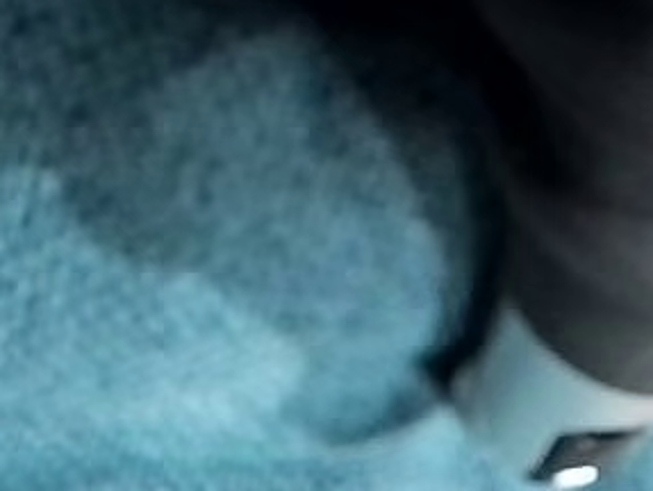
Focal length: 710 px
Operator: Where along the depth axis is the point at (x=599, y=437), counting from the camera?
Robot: Somewhere near 8.2 centimetres.
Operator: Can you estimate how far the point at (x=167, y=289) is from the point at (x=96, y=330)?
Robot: That's roughly 0.9 centimetres.
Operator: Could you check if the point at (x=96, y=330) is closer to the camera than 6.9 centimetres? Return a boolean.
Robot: false
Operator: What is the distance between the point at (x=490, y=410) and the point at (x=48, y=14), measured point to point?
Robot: Looks like 7.2 centimetres.
